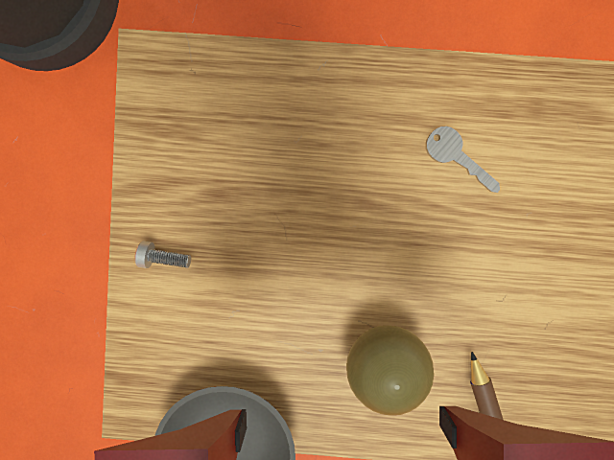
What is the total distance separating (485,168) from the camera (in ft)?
0.827

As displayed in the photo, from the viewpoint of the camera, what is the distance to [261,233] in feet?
0.845

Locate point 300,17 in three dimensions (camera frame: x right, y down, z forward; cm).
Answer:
(-0.4, -12.1, 25.0)

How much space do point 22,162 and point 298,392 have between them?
0.213 meters

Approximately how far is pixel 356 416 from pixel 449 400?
0.056 metres

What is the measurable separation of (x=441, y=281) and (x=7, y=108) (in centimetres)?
27.4

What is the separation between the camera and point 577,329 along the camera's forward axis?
10.12 inches

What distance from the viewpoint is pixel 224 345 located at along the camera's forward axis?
263 millimetres

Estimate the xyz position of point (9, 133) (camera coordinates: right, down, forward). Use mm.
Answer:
(-175, -57, 259)

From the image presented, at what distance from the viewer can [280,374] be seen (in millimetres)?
263

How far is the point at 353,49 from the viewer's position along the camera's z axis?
24.9cm

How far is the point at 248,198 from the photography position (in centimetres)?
25.6

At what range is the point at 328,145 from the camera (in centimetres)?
25.3

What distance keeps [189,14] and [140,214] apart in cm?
11.8
